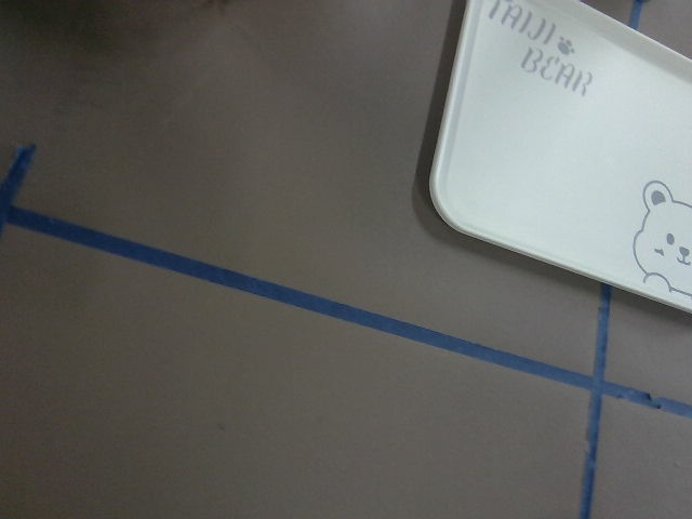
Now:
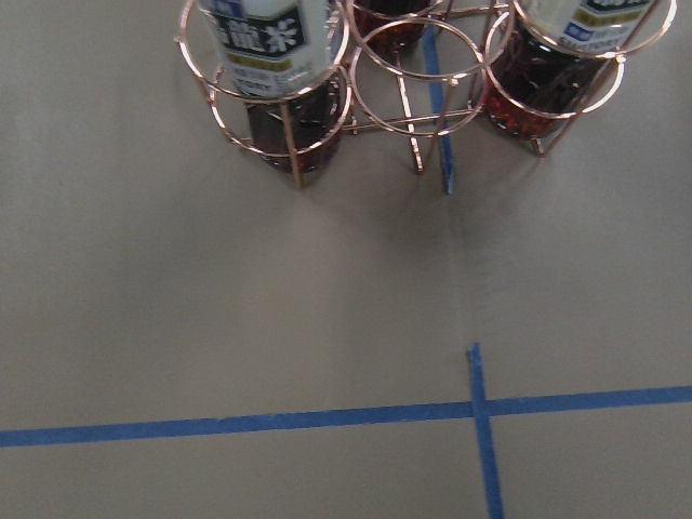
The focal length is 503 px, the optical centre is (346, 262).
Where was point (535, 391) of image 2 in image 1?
[70, 219]
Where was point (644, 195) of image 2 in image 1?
[295, 87]
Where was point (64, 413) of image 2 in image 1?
out of view
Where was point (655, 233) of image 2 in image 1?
[286, 125]
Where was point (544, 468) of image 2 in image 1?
[36, 297]
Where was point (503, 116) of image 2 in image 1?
out of view
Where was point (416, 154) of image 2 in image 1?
out of view
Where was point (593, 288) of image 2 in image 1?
[192, 147]
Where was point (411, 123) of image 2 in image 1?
out of view
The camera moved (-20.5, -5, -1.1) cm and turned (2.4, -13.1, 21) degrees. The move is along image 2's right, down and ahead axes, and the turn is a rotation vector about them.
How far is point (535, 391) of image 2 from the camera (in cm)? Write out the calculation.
In image 1: (70, 219)
Lens distortion: small
Corrected for the turn = (70, 219) rotated by (-2.4, 13.1, -21) degrees = (209, 316)
Parallax in x = 209 - 535 = -326 px
Pixels from centre = 209 - 346 = -137 px
Depth = (focal length × move right - pixels from centre × move ahead) / parallax = (503 × (-20.5) - (-137) × (-1.1)) / (-326) = (-10311.5 - 150.7) / (-326) = -10462.2 / (-326) = 32.1 cm
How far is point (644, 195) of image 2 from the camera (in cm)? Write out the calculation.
In image 1: (295, 87)
Lens distortion: small
Corrected for the turn = (295, 87) rotated by (-2.4, 13.1, -21) degrees = (353, 120)
Parallax in x = 353 - 644 = -291 px
Pixels from centre = 353 - 346 = 7 px
Depth = (focal length × move right - pixels from centre × move ahead) / parallax = (503 × (-20.5) - 7 × (-1.1)) / (-291) = (-10311.5 - (-7.7)) / (-291) = -10303.8 / (-291) = 35.4 cm
